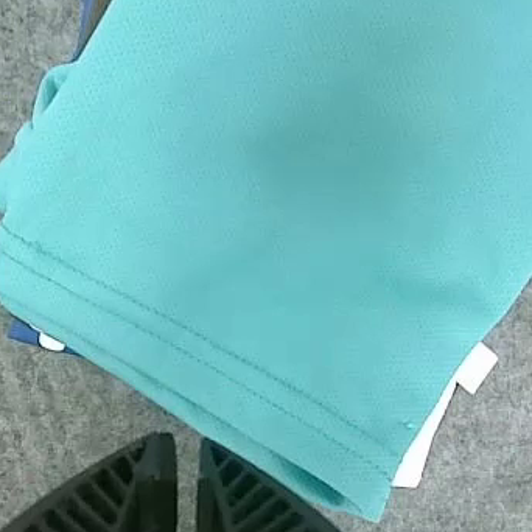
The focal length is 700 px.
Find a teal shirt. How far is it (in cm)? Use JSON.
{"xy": [335, 201], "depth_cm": 19.6}
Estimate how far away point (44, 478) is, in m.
0.274
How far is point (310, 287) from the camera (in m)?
0.199
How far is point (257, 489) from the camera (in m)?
0.118
